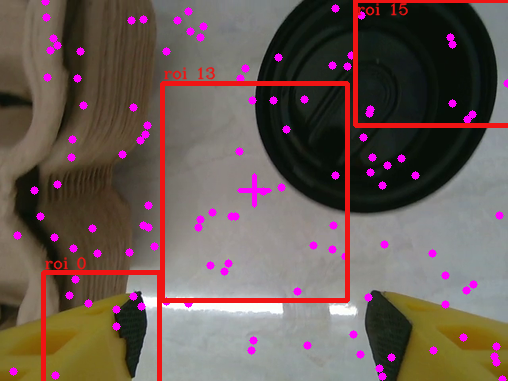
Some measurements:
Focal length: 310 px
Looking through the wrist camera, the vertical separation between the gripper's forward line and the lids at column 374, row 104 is 1.8 inches up.
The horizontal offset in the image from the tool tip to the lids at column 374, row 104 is 2.1 inches right.
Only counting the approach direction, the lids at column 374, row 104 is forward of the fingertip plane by 2.8 inches.
